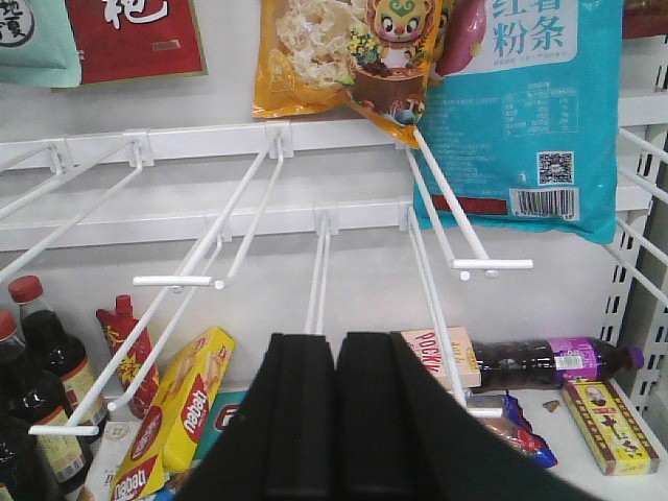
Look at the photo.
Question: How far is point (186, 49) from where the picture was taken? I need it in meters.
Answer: approximately 0.476 m

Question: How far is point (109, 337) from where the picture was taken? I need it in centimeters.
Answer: approximately 64.0 cm

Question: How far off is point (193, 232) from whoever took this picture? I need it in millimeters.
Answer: approximately 588 mm

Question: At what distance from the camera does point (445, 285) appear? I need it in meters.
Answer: approximately 0.660 m

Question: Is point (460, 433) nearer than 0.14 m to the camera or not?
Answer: yes

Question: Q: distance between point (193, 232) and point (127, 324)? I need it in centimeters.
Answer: approximately 15.4 cm

